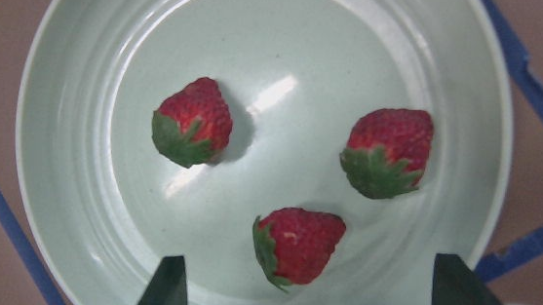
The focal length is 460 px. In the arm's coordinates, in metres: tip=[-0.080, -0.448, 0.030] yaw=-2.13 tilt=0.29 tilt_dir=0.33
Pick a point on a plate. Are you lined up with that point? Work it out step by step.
Plate: pixel (319, 29)
Where the gripper would land: (311, 270)
Offset right in the picture ≈ 0.001 m
Offset up in the picture ≈ 0.090 m
Picture right, in the arm's axes = (cos(yaw), sin(yaw)) = (cos(-2.13), sin(-2.13)) = (-0.531, -0.848)
Picture up, in the arm's axes = (-sin(yaw), cos(yaw)) = (0.848, -0.531)
Move = offset right × picture right + offset up × picture up = 0.001 × (-0.531, -0.848) + 0.090 × (0.848, -0.531) = (0.076, -0.049) m
Goal = tip + move = (-0.080, -0.448) + (0.076, -0.049) = (-0.004, -0.497) m
Distance to move = √(0.076² + (-0.049)²) = 0.090 m
Lined up (within 0.02 m)? 0.090 ≥ 0.02, so no
